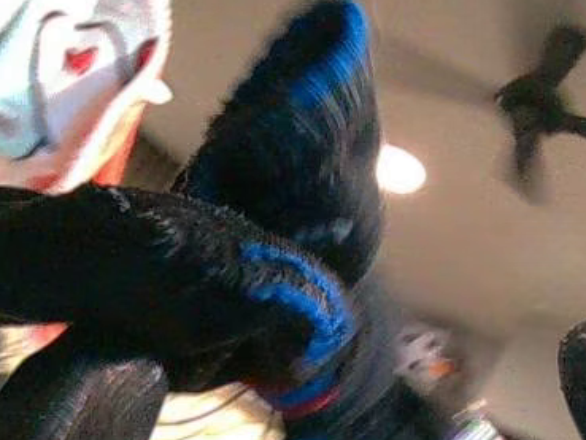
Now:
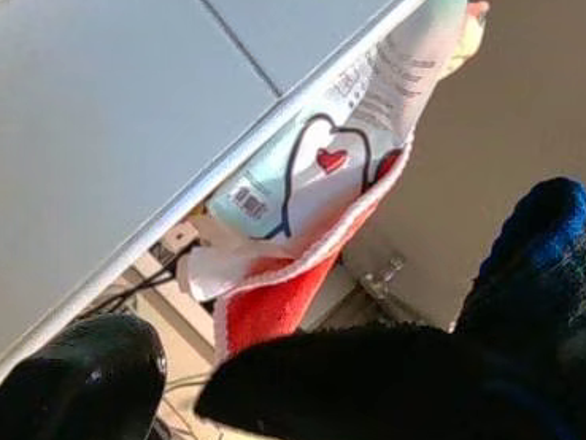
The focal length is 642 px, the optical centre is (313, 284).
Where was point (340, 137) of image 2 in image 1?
[88, 33]
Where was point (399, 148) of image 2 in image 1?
[152, 37]
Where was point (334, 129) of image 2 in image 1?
[78, 26]
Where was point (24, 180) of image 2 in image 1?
out of view
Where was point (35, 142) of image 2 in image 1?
out of view
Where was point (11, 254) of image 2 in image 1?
out of view
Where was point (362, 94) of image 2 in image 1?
out of view
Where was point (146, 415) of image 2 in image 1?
on the gripper
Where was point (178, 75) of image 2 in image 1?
out of view
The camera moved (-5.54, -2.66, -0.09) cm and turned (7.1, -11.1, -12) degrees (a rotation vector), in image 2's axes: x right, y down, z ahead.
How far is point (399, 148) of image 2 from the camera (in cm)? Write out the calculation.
Same point in image 1: (152, 37)
Lens distortion: small
Without the rotation = (152, 37) rotated by (-7.1, 11.1, 12) degrees = (326, 115)
Shift in x = 326 - 399 = -73 px
Pixels from centre = 326 - 313 = 13 px
Depth = (focal length * move right - pixels from centre * move ahead) / shift = (642 * (-5.54) - 13 * (-0.09)) / (-73) = (-3556.68 - (-1.17)) / (-73) = -3555.51 / (-73) = 48.7 cm
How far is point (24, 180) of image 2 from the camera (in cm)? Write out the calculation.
Same point in image 1: out of view, so can't triangulate
Estimated depth ≈ 28.9 cm
